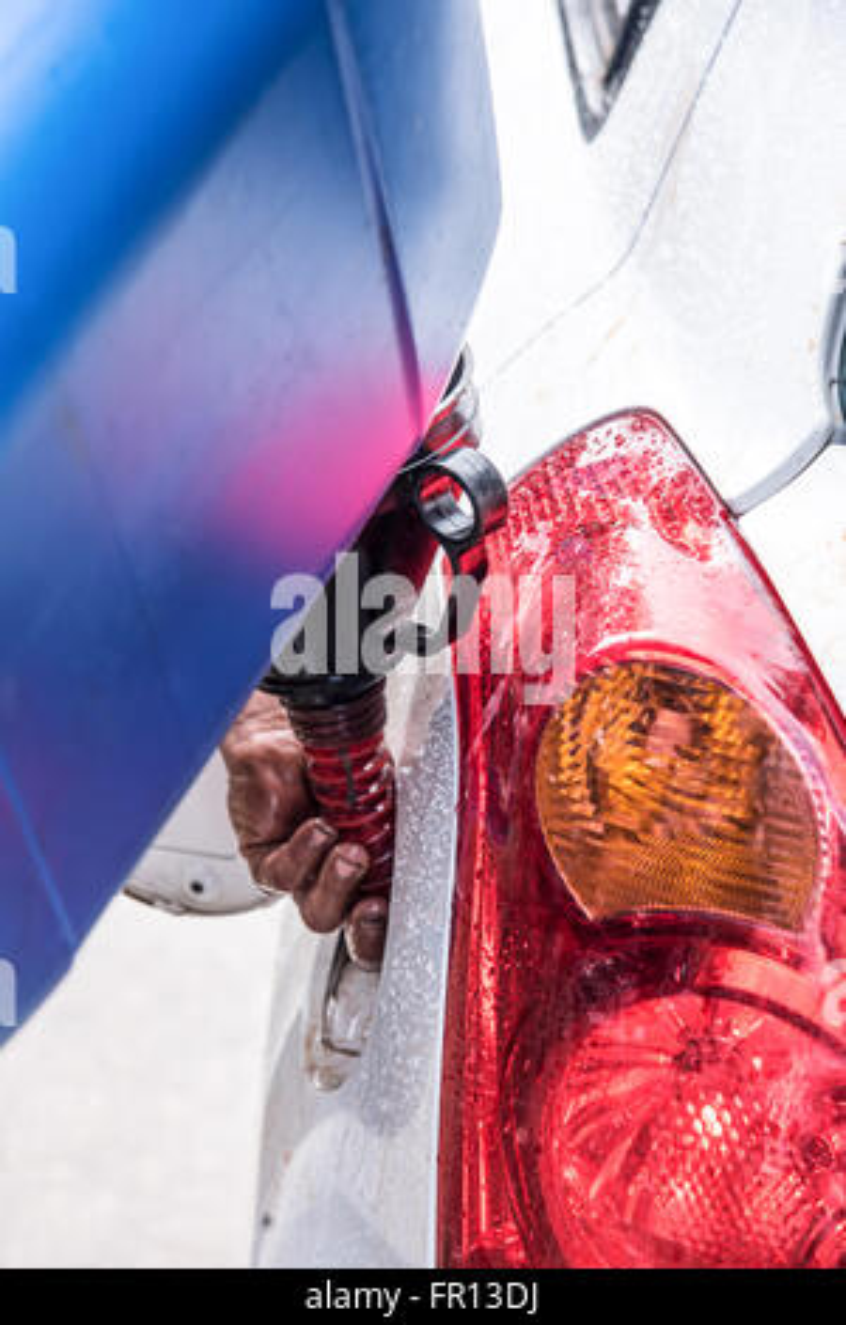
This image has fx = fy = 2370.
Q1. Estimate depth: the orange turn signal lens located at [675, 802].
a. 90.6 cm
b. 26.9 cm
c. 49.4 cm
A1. a

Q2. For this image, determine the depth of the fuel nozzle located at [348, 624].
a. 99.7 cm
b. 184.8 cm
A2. a

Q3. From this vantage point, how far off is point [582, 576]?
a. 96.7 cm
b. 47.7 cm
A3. a

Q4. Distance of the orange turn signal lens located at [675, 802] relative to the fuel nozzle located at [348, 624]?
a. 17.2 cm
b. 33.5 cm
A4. a

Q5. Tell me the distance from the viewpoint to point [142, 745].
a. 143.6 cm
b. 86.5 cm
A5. b

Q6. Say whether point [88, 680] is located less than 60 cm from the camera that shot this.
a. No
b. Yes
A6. a

